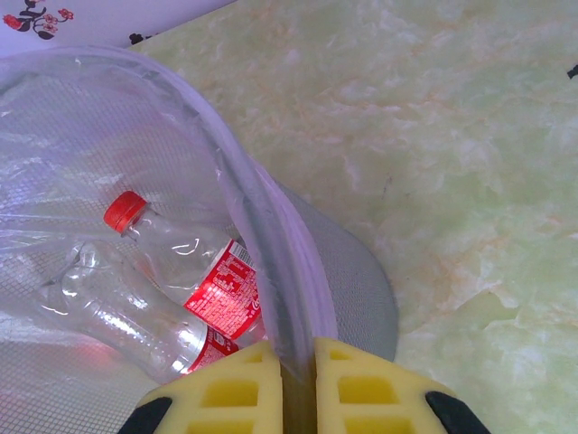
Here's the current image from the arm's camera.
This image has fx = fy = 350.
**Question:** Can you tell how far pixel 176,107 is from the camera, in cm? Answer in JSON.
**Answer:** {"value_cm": 10.6}

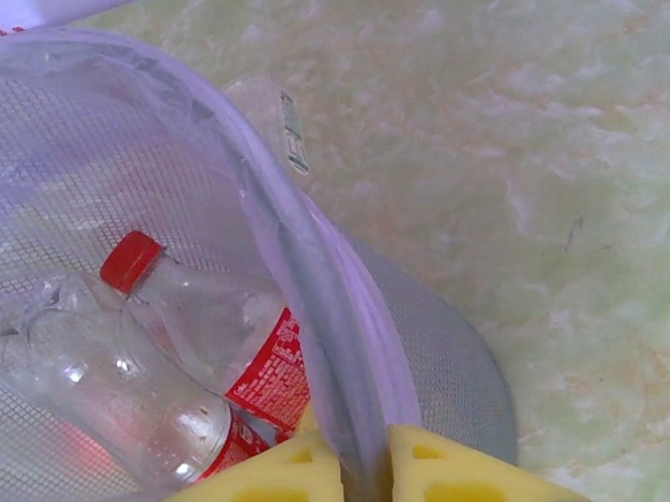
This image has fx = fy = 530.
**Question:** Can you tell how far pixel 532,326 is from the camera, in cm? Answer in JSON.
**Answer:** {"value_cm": 33.3}

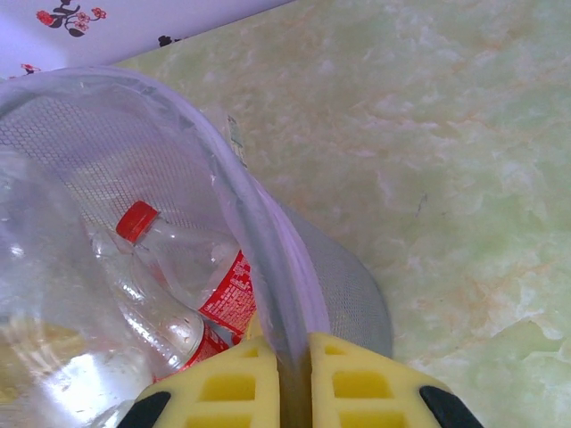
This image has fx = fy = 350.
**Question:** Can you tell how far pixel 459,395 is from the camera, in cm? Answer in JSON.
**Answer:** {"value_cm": 29.5}

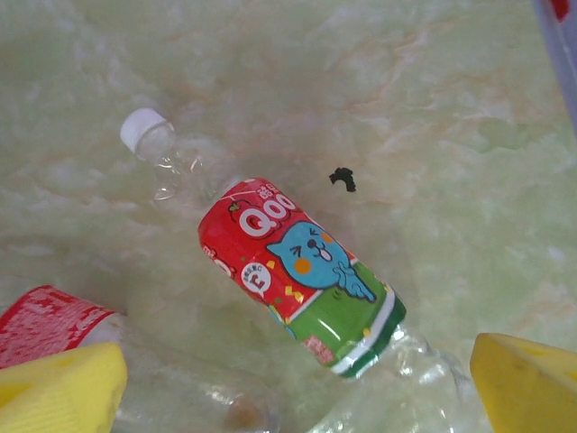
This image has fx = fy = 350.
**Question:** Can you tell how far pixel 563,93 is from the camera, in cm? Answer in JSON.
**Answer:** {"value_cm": 28.0}

